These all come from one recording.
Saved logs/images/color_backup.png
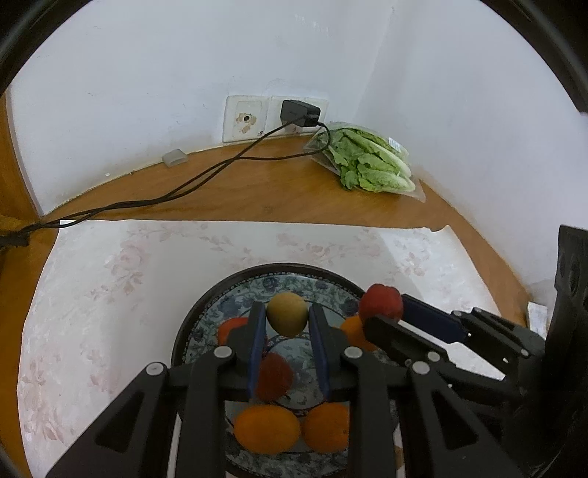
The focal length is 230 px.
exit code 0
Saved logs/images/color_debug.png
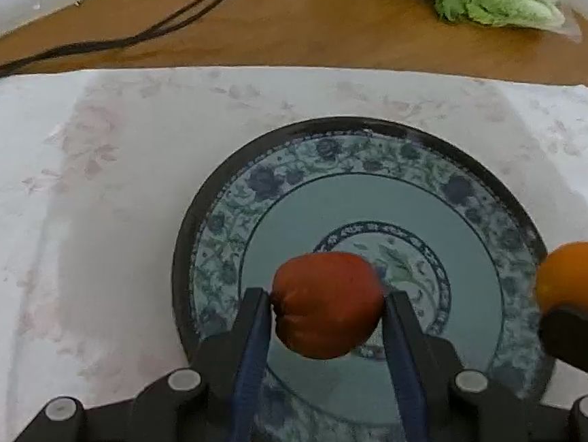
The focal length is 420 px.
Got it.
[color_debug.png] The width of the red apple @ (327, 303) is 31 millimetres.
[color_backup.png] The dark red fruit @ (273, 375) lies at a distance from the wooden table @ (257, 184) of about 245 millimetres.
